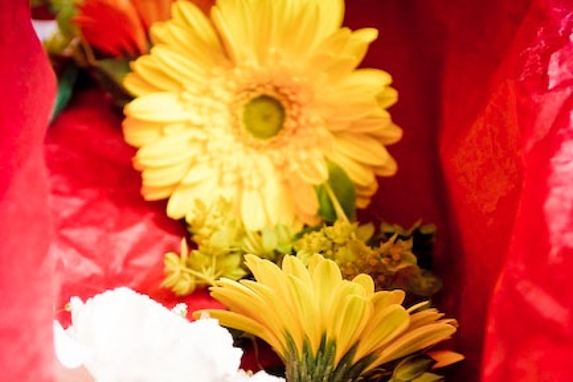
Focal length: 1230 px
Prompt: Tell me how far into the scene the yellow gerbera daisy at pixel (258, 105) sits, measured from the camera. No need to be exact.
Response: The yellow gerbera daisy at pixel (258, 105) has a depth from the camera of 46 cm.

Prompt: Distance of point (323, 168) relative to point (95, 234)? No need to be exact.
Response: The straight-line distance between point (95, 234) and point (323, 168) is 9 cm.

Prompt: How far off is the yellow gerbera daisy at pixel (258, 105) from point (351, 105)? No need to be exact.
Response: The distance of point (351, 105) from the yellow gerbera daisy at pixel (258, 105) is about 3 cm.

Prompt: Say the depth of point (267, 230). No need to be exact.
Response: Measured from the camera, point (267, 230) is 44 cm away.

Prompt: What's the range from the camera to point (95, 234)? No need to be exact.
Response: The estimated depth of point (95, 234) from the camera is 46 cm.

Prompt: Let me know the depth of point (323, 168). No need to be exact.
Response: Along the camera's viewing axis, point (323, 168) is 45 cm out.

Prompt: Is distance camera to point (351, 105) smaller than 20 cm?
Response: no

